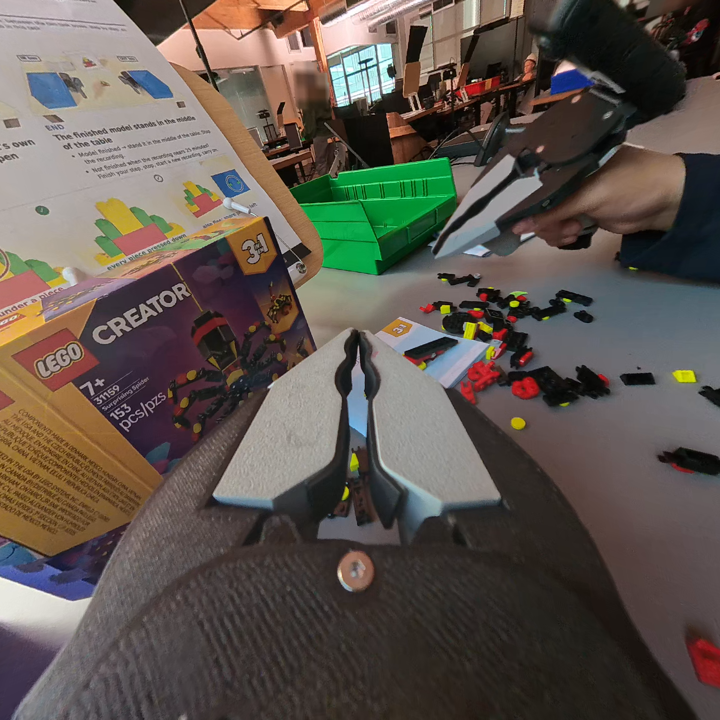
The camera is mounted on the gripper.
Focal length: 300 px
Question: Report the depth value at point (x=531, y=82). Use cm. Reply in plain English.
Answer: 447.6 centimeters, roughly.

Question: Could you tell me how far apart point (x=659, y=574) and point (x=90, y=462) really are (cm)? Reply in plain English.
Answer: Around 26.4 centimeters, point to point.

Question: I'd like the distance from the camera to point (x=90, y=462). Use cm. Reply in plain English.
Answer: Somewhere near 14.7 centimeters.

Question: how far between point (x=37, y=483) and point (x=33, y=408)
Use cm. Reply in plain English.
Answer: Just about 3.4 centimeters.

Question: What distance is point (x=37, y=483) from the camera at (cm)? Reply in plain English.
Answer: The depth is 13.2 centimeters.

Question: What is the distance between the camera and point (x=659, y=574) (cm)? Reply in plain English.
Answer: About 13.0 centimeters.

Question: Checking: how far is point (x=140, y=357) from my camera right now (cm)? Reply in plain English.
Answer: Somewhere near 15.6 centimeters.

